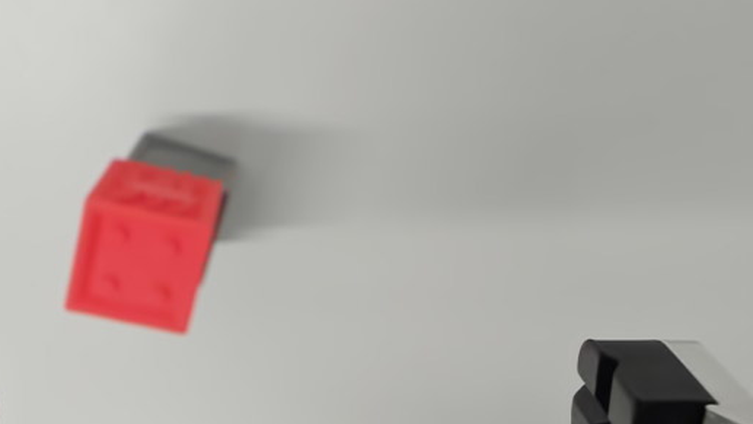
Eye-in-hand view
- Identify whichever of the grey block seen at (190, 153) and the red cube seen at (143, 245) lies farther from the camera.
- The grey block, by depth.
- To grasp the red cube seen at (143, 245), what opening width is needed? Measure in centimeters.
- My estimate is 5.5 centimeters.
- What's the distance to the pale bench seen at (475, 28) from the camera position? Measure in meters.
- Its depth is about 0.393 meters.
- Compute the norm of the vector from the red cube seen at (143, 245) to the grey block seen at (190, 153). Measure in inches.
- roughly 3.9 inches
